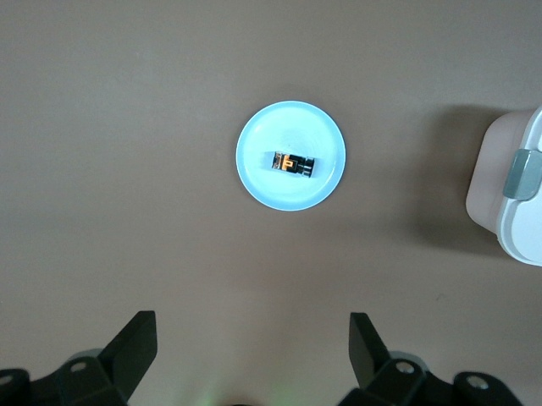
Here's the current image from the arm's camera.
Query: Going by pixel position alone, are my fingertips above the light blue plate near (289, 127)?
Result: no
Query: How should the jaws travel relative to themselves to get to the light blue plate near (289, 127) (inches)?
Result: 1.4 to the right, then 6.4 up, then 16.2 forward
